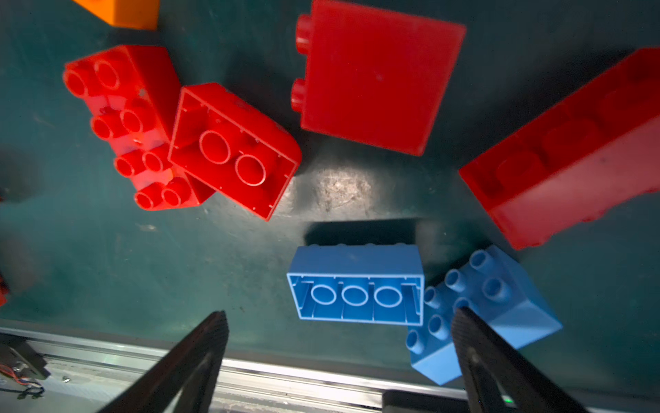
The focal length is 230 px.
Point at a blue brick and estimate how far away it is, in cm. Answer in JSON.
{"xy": [363, 283], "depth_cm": 10.9}
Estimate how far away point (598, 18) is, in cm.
7.3
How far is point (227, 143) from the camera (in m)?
0.086
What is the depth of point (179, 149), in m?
0.095
